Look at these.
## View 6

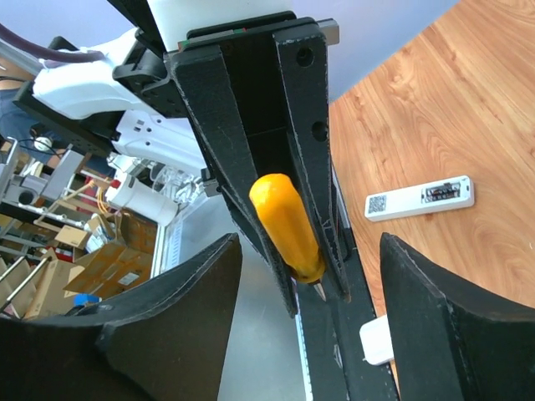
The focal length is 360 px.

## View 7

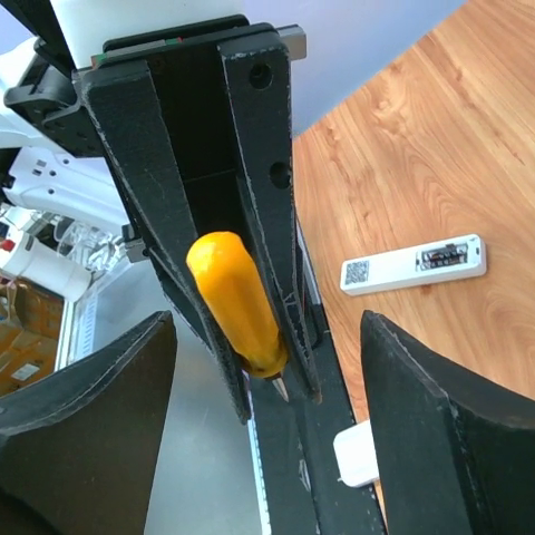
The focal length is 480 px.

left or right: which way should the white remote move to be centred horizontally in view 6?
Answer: left
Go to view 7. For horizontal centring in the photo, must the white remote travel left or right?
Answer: left
